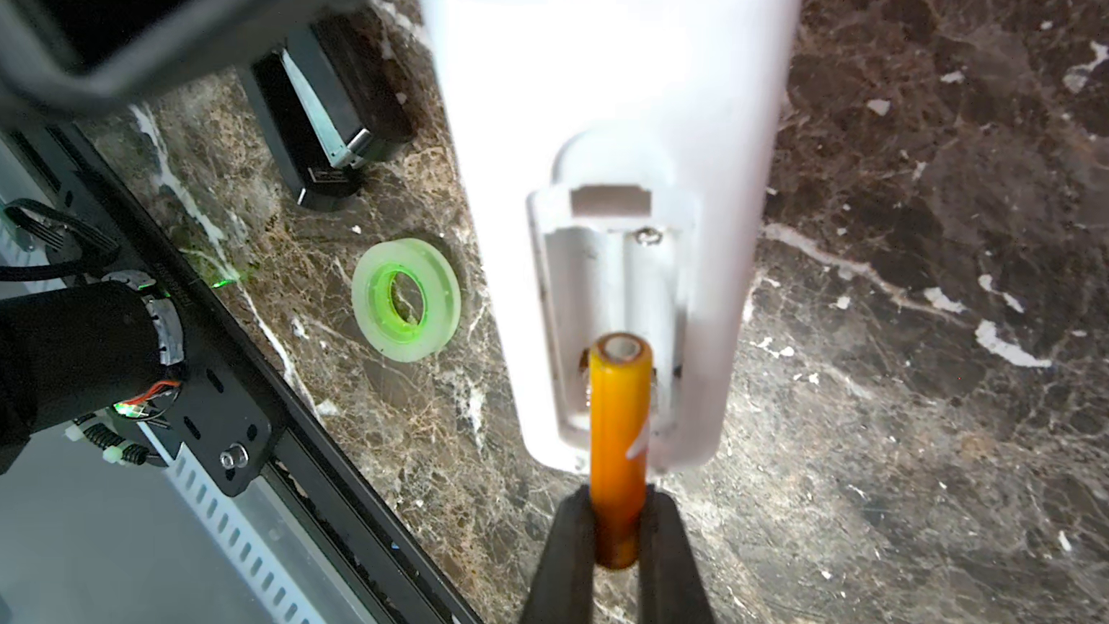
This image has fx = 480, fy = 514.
If a horizontal line swept down the image from its top edge, which would it touch first, the green tape roll or the orange battery at (619, 357)? Answer: the green tape roll
Which fits the blank to make this false, closer to or farther from: 'the green tape roll is ___ the camera than the orange battery at (619, 357)'? Answer: closer to
Were the wrist camera rolled upside down about its lens axis, would the orange battery at (619, 357) show up to the left or right of the green tape roll? Answer: left
If a robot told to pick up whichever of the orange battery at (619, 357) or the green tape roll is on the right grabbed the wrong one, which did it grab? Answer: the green tape roll
Suppose a depth sensor's output is colored so far things are bright and near things are dark. Which of the orange battery at (619, 357) or the green tape roll shows up brighter? Answer: the green tape roll
